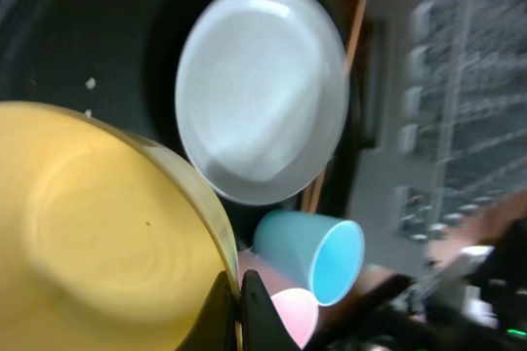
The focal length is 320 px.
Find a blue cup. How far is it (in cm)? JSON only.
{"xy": [309, 244], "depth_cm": 26.0}
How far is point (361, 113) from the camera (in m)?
0.37
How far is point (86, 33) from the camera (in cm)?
20.2
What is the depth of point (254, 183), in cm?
30.2
